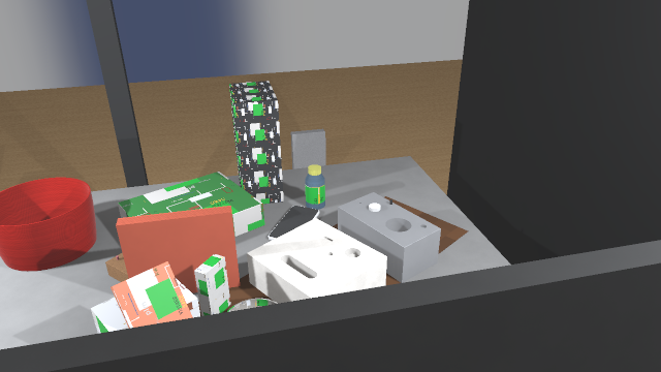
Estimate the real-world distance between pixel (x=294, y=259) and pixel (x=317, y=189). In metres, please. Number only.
0.28
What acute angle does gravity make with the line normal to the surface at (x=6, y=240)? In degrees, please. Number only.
86
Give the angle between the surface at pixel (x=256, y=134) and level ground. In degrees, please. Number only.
90
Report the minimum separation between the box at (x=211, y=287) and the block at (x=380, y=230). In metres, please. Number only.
0.27
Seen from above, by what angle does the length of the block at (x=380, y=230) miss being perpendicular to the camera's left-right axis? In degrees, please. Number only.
38
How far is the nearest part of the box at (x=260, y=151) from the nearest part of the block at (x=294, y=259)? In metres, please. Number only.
0.20
